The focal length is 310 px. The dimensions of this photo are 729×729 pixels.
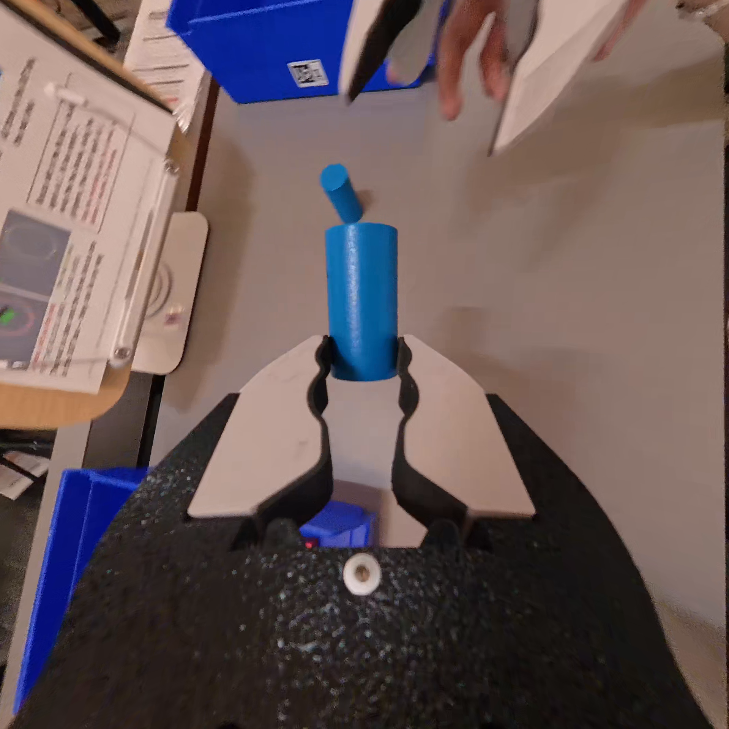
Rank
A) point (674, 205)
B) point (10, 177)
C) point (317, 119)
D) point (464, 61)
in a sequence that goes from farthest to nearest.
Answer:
point (317, 119) → point (464, 61) → point (674, 205) → point (10, 177)

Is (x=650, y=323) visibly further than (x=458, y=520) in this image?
Yes

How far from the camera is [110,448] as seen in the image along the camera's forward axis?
41.5 centimetres

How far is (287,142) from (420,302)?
11.40 inches

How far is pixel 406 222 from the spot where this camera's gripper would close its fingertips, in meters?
0.257

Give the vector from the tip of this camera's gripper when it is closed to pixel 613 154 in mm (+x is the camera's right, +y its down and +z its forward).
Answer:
(243, -194, 155)

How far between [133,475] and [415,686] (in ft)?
1.186

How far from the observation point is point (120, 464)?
40.6 centimetres

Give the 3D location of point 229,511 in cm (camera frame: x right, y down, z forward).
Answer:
(-2.7, 3.0, 6.2)

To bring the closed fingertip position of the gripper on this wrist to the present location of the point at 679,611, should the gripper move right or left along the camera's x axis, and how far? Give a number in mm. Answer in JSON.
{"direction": "right", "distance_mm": 247}

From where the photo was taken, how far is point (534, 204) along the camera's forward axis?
1.022ft

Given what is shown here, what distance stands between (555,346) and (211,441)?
1.007 feet

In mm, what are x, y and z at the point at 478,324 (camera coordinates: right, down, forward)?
(116, -41, 310)

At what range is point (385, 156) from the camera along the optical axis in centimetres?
36.4

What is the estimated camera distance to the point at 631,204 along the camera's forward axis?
288 millimetres

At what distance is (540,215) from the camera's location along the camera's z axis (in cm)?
30.9

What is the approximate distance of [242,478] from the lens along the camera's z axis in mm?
68

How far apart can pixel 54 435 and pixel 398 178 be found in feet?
6.341

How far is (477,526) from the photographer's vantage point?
0.202ft

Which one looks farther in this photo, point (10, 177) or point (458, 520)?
point (10, 177)

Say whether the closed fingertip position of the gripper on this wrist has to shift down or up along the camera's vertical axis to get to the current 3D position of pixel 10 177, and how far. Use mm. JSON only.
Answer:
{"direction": "up", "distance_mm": 139}

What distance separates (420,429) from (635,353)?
0.297 metres

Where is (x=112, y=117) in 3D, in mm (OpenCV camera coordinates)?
(-233, -229, 283)

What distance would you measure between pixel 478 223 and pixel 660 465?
275mm

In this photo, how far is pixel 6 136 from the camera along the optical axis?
9.54 inches

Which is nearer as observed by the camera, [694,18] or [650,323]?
[694,18]

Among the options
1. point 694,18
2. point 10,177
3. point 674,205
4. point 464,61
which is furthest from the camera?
point 464,61
